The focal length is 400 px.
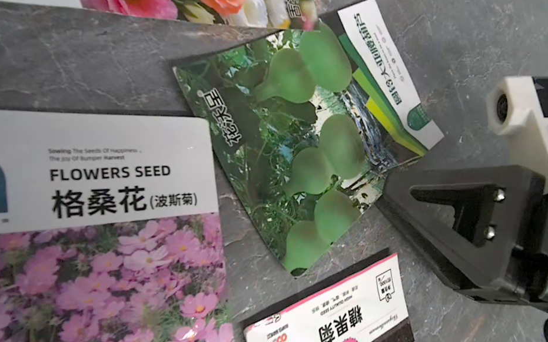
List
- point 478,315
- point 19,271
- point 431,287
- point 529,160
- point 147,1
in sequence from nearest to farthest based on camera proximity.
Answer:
point 19,271 < point 147,1 < point 529,160 < point 431,287 < point 478,315

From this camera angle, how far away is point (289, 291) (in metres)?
0.21

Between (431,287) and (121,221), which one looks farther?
(431,287)

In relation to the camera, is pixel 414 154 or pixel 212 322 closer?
pixel 212 322

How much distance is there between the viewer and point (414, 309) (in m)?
0.26

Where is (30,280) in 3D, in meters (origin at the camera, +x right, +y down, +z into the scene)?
(-0.084, 0.037, 0.161)

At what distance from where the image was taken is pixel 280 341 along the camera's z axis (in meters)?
0.20

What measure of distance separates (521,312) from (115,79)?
36.4 cm

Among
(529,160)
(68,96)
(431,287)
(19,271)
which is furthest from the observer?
(431,287)

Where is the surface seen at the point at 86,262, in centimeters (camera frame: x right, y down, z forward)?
(-7.0, 3.4, 17.1)

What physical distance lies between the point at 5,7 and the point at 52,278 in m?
0.10

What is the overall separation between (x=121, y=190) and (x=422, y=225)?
15.2 centimetres

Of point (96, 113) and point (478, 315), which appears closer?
point (96, 113)

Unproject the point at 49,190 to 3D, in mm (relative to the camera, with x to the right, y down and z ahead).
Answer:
(-82, 7, 171)

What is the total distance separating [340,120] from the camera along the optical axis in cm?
25.6

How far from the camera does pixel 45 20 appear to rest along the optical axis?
0.18 metres

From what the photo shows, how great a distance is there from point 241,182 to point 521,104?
184 mm

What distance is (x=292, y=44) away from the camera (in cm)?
24.9

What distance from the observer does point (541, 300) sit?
176mm

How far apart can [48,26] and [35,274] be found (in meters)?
0.09

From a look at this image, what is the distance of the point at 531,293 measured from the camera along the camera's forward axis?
0.18 meters

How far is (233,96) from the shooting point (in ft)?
0.72

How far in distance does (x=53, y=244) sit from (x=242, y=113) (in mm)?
101
